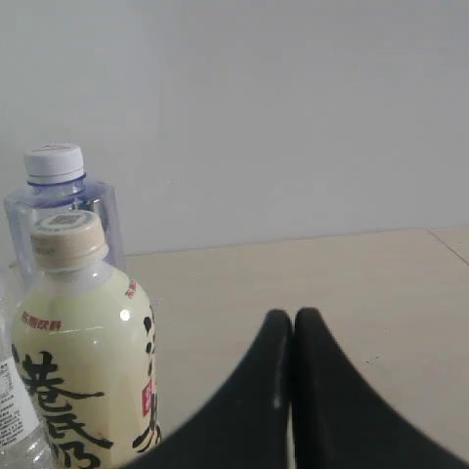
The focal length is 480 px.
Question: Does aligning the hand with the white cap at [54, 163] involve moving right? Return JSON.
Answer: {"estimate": false}

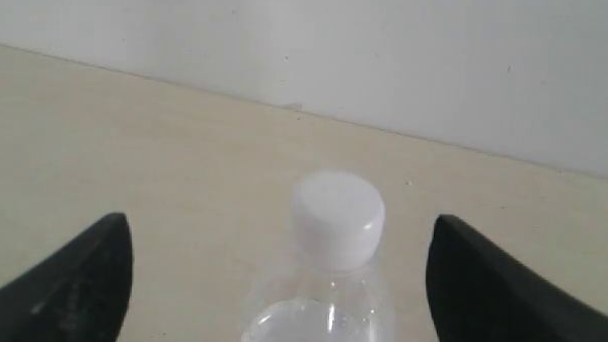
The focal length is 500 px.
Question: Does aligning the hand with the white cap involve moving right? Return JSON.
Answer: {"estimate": true}

